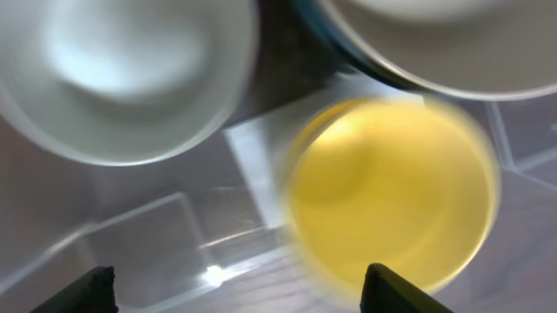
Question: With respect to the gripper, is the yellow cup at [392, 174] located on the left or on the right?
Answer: To center on the yellow cup at [392, 174], the arm must translate right.

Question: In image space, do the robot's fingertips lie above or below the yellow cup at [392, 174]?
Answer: The robot's fingertips appear below the yellow cup at [392, 174] in the frame.

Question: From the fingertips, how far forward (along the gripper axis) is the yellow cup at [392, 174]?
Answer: The remaining forward travel before the fingers are even with the yellow cup at [392, 174] is 86 mm.

